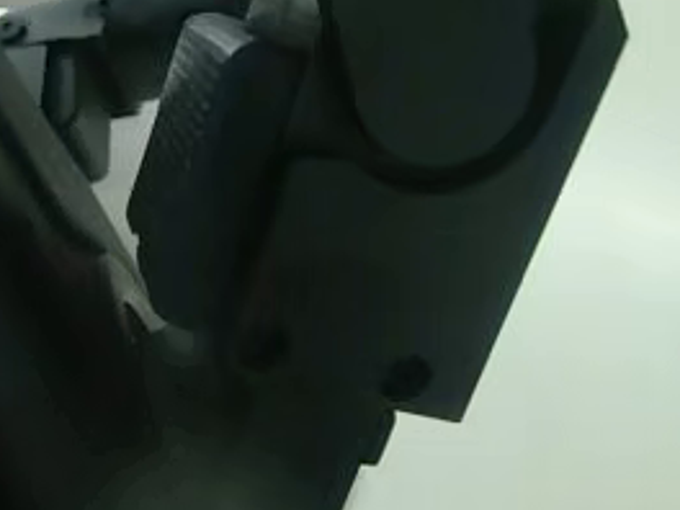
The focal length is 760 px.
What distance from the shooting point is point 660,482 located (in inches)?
10.33

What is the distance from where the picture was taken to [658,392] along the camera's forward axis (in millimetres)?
276

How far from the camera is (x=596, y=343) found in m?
0.33

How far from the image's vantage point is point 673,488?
0.841 ft
